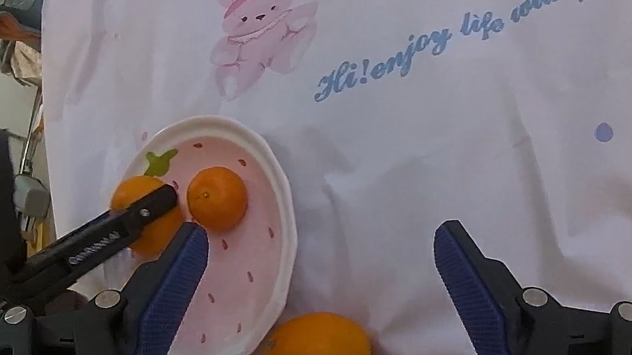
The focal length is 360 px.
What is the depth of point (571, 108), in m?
0.158
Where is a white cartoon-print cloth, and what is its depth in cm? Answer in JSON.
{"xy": [574, 80], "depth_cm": 16.1}
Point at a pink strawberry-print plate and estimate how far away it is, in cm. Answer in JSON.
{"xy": [240, 297], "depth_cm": 22.7}
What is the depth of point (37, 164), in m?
1.733
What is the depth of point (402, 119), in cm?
20.7
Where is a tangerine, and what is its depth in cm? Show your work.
Location: (217, 196)
Edges: (214, 167), (220, 231)
Size in the image = √((220 - 214)² + (231 - 167)²) = 64 px
Real size ≈ 4.5 cm
Distance from the camera = focal length · real size / size in the image = 360 · 4.5 / 64 = 25.3 cm
